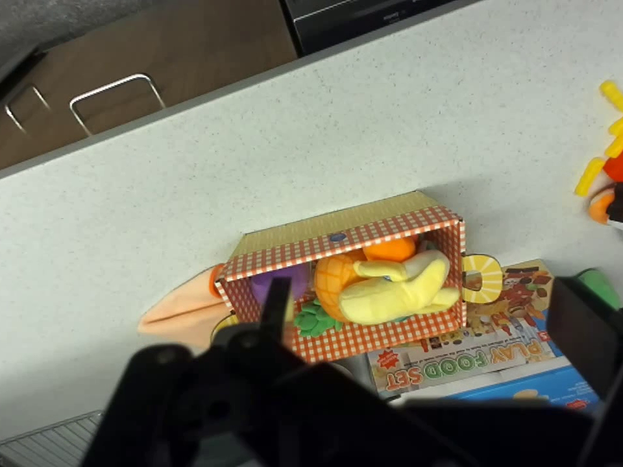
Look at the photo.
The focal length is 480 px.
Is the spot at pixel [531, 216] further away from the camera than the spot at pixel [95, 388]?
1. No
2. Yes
1
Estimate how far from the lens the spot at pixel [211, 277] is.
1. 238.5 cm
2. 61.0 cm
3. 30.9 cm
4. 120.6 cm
2
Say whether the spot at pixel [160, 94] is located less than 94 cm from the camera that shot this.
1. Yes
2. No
1
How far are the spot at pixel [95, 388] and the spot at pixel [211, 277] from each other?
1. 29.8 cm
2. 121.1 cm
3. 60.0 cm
1
